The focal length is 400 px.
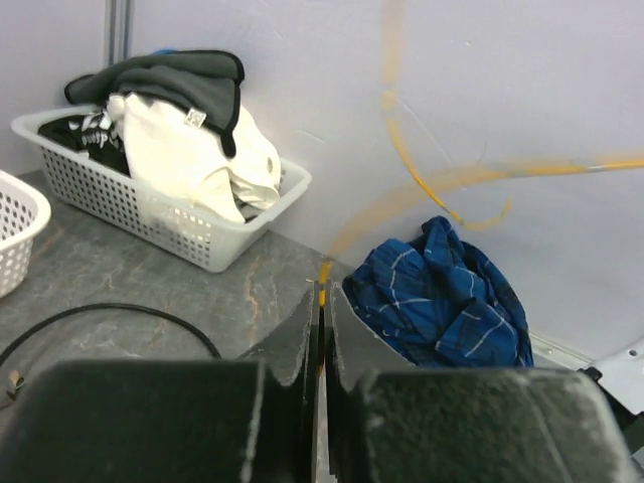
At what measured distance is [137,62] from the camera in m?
0.556

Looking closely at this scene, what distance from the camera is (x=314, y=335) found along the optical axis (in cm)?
9.5

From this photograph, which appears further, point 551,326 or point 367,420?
point 551,326

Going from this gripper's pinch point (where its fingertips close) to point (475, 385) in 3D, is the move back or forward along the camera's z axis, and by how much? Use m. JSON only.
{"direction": "back", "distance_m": 0.116}

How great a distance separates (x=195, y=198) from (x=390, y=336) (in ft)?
0.999

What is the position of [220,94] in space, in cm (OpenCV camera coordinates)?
(-15.4, -21.4, 56.5)

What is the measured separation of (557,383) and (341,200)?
636 millimetres

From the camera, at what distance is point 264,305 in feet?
1.694

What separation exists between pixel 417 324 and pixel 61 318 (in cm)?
38.7

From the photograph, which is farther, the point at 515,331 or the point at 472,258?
the point at 472,258

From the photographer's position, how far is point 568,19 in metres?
0.486

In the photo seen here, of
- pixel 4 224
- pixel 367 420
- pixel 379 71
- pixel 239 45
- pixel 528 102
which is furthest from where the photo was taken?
pixel 239 45

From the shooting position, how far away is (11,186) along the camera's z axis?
415mm

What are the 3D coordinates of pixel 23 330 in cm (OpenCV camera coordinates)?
(-29.2, 8.4, 37.5)

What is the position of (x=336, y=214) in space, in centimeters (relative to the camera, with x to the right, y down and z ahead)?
(1.5, -4.8, 67.6)

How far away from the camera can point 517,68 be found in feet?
1.707

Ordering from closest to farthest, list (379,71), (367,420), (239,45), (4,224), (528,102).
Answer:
(367,420) < (4,224) < (528,102) < (379,71) < (239,45)

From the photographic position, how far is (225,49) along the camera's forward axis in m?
0.624

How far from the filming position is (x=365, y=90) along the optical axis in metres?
0.587

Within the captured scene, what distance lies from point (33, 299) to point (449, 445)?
1.623ft

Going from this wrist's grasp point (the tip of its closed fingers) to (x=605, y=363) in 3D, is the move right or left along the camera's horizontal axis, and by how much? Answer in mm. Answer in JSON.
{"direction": "right", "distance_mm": 248}

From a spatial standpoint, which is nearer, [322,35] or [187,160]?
[187,160]

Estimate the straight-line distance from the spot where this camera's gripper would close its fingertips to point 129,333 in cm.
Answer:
34.3

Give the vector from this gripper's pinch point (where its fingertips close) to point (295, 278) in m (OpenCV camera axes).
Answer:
(-0.046, 0.034, 0.437)

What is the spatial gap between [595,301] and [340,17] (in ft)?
1.891

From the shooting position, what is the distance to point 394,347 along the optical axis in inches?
19.44

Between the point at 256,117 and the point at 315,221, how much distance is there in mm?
201
